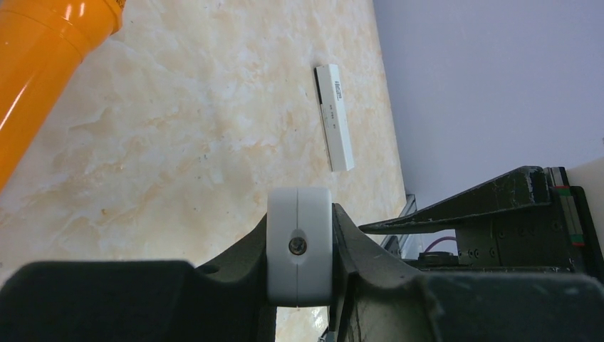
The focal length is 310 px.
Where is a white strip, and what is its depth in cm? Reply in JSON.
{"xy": [335, 117], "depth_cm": 43.4}
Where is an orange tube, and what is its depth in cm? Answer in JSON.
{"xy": [43, 64], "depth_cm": 14.3}
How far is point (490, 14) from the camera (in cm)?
63.6
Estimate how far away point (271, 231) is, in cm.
9.6
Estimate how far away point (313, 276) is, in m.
0.093
